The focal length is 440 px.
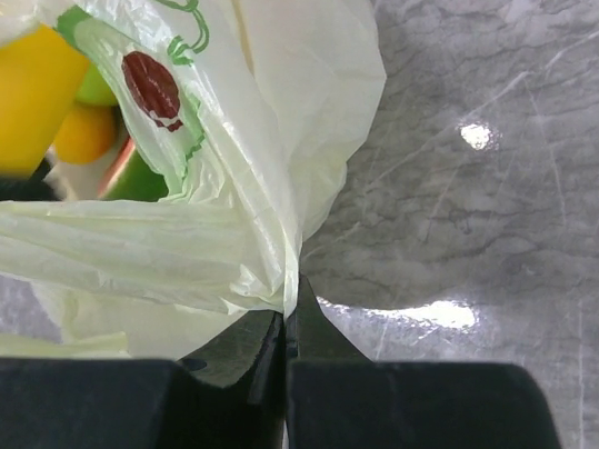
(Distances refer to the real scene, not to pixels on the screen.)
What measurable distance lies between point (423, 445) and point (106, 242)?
0.129 metres

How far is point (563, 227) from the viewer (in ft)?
0.601

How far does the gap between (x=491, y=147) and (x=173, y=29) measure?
14.9 centimetres

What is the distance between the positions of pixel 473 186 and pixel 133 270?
0.501 feet

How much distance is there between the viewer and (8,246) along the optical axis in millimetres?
135

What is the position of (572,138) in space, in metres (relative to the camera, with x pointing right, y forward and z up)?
(0.115, 0.180, 0.036)

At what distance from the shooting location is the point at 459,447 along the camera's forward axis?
0.029 meters

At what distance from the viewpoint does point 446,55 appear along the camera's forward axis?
208 mm

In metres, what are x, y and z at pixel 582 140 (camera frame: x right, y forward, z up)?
(0.118, 0.178, 0.035)

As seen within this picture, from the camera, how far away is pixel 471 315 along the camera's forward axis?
0.207 meters

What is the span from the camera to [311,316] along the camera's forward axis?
104mm

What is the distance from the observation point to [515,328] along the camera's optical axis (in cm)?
19.6

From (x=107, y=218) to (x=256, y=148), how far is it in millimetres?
54

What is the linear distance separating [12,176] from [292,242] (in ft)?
0.405

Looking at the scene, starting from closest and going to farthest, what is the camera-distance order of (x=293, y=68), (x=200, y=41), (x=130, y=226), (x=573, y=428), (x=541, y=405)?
1. (x=541, y=405)
2. (x=200, y=41)
3. (x=130, y=226)
4. (x=293, y=68)
5. (x=573, y=428)

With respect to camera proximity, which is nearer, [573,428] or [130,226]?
[130,226]

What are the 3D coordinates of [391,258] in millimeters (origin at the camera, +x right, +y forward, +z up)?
(49, 229, -18)

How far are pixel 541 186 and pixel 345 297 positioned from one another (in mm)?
115

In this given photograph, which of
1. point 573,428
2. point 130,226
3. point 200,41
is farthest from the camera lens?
point 573,428

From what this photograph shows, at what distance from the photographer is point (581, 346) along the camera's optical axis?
18.1 centimetres

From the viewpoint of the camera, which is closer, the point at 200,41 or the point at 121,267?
the point at 200,41

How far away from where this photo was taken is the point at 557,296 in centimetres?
18.6
